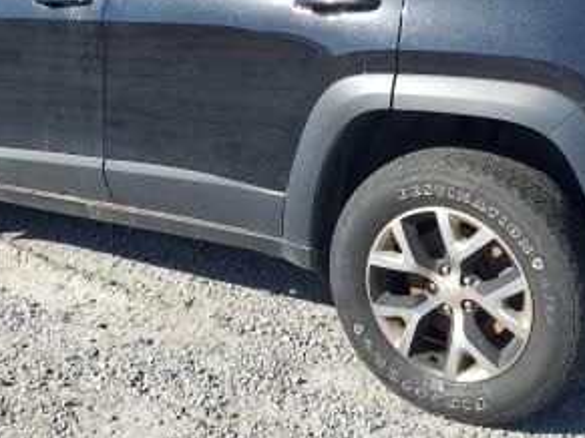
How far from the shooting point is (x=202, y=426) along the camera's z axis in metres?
3.22

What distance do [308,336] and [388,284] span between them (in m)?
0.60

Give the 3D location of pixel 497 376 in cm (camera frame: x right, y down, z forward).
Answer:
(60, 46, 311)

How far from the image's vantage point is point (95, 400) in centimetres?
337

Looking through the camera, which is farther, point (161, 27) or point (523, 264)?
point (161, 27)

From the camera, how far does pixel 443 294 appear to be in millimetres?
3157

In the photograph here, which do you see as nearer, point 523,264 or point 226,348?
point 523,264

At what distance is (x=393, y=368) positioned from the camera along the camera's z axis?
130 inches

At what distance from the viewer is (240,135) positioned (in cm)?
344

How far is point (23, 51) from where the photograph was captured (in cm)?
390

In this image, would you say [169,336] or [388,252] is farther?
[169,336]

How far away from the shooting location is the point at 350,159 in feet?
11.1

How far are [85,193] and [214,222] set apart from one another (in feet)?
1.95

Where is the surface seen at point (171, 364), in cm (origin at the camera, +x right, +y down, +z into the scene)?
(-40, 48, 360)

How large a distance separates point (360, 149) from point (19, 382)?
1333 millimetres

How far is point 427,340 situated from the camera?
328 centimetres

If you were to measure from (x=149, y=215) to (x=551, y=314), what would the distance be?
59.3 inches

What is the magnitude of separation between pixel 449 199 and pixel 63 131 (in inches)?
61.6

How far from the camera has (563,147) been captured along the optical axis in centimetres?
286

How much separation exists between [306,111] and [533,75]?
29.0 inches

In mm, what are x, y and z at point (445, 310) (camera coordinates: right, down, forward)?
(461, 273, 3209)
